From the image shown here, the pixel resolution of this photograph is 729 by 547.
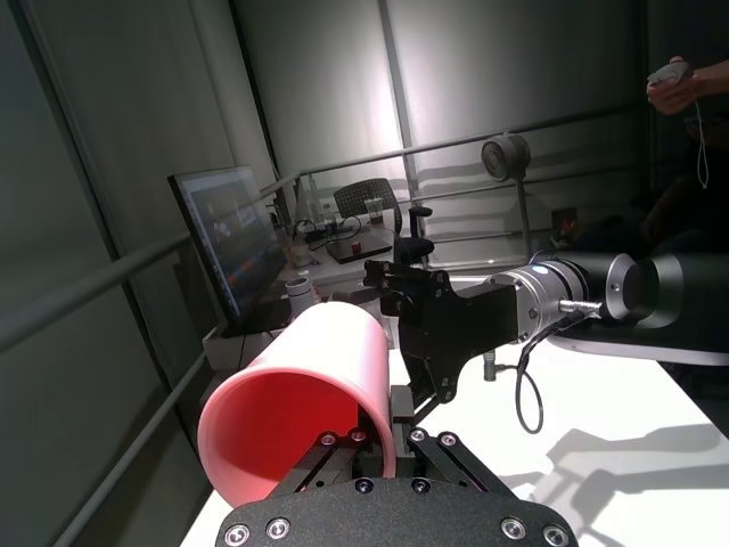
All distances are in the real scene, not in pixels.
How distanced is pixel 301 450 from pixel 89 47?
1555 mm

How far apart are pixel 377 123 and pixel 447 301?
302.7cm

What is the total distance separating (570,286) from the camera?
361mm

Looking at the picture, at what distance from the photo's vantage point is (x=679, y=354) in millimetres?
389

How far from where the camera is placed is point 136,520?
1141 mm

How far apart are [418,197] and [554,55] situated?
123.2cm

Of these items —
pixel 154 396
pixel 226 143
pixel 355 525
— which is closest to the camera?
pixel 355 525

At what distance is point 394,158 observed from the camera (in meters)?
3.185

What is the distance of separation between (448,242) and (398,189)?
1.779ft

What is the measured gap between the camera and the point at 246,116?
2815 millimetres

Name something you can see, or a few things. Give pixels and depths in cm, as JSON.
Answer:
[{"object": "open cup", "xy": [303, 399], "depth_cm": 20.3}, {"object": "monitor", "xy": [227, 234], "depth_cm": 111.1}]

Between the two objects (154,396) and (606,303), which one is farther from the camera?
(154,396)

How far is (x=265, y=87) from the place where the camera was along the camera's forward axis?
317.5 centimetres

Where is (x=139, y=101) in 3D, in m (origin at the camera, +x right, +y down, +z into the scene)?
(-0.766, -0.591, 1.533)

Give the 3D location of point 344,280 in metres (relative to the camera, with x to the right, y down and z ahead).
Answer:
(-0.057, 0.028, 1.561)

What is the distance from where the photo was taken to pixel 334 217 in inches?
91.55

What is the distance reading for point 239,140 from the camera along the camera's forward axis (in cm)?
258.2

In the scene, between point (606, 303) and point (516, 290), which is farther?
point (606, 303)
